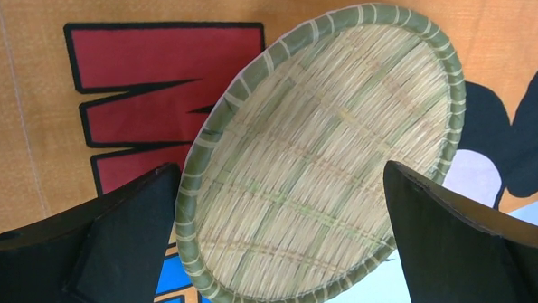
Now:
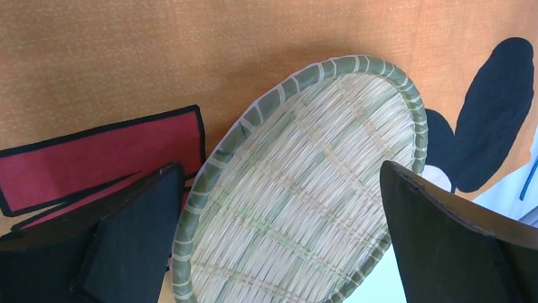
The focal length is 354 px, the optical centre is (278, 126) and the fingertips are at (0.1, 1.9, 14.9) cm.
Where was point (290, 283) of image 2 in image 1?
[317, 251]
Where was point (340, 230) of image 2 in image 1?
[369, 195]
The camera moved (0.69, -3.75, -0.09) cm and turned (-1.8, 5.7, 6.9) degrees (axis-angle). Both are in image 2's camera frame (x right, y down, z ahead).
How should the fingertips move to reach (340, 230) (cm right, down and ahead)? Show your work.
In image 1: (369, 195)
Lens distortion: small
Corrected for the turn = (369, 195) rotated by (1.8, -5.7, -6.9) degrees = (339, 173)
Parallax in y = 173 - 230 = -57 px
Pixels from centre = 173 - 126 = 47 px
Depth = (focal length * move down - pixels from centre * move ahead) / parallax = (354 * (-3.75) - 47 * (-0.09)) / (-57) = (-1327.5 - (-4.23)) / (-57) = -1323.27 / (-57) = 23.2 cm
Right of the camera = (x - centre x) * depth / focal length = (340 - 278) * 23.2 / 354 = 4.1 cm
Down from the camera = (y - centre y) * depth / focal length = (230 - 126) * 23.2 / 354 = 6.8 cm
From the fingertips = (right, down, depth) - fingertips = (4.1, 6.8, 23.2) - (0.1, 1.9, 14.9) = (4.0, 4.9, 8.3) cm
Is that point where the fingertips would close? no
